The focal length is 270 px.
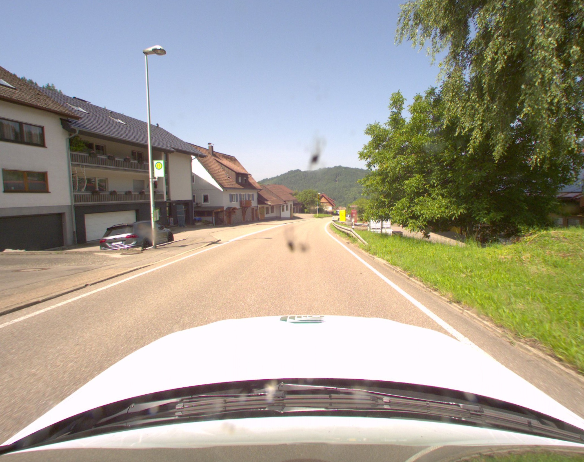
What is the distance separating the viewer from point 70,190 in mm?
18477

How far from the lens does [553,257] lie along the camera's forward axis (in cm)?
551

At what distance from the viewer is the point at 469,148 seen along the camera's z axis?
9.06 m

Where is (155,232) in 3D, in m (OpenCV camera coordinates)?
(-5.99, 0.04, 12.19)

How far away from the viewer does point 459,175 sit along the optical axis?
36.2 ft

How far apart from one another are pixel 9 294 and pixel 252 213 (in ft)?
153

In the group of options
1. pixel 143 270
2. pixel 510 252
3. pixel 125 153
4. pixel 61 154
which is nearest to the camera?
pixel 510 252

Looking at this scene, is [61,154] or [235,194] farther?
[235,194]

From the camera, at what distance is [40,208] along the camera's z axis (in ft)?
55.8

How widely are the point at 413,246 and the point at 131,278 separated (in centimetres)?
848

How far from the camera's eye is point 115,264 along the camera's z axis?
863 centimetres

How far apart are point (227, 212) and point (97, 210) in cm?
2070

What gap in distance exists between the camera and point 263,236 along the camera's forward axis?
18631mm

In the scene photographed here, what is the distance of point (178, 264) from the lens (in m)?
8.43

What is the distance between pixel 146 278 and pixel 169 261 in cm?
231

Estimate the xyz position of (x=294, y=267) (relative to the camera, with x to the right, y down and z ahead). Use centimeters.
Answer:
(7, 100, 787)

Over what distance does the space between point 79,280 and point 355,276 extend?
20.5 ft

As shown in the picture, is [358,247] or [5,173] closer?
[358,247]

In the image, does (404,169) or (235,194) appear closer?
(404,169)

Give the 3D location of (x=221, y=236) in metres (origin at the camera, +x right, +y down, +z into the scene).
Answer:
(-4.73, 0.32, 18.60)

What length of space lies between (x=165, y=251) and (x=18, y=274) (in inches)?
176

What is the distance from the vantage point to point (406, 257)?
742 cm

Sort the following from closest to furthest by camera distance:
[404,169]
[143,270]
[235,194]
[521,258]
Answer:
[521,258] → [143,270] → [404,169] → [235,194]
